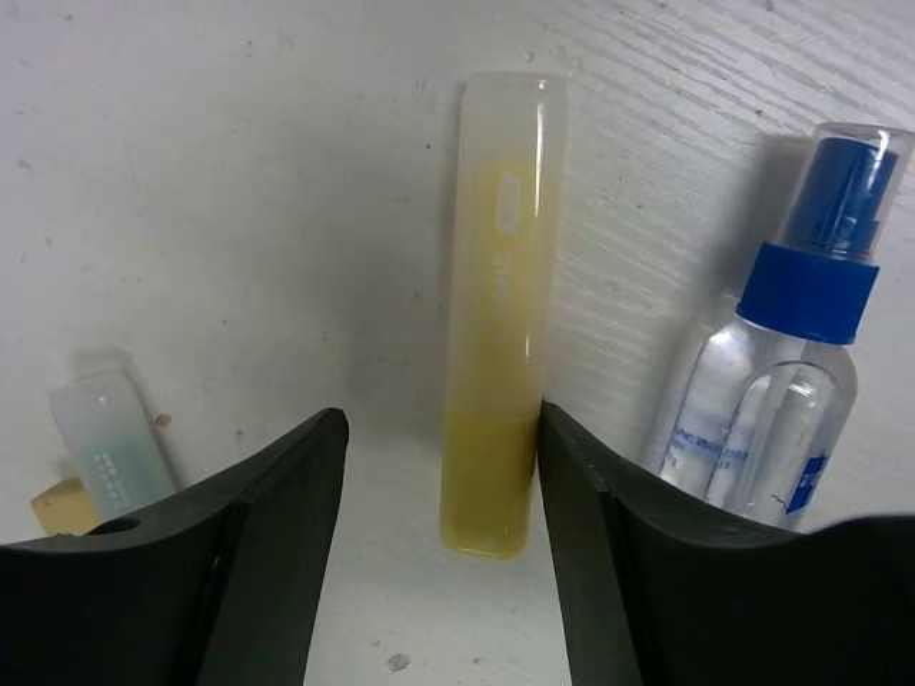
the yellow highlighter at 496,315 to the blue-capped bottle at 781,386 straight line: 0.06 meters
est. length of the yellow highlighter at 496,315: 0.12 meters
the yellow highlighter at 496,315 distance from viewpoint: 0.13 meters
the blue-capped bottle at 781,386 z-depth: 0.12 meters
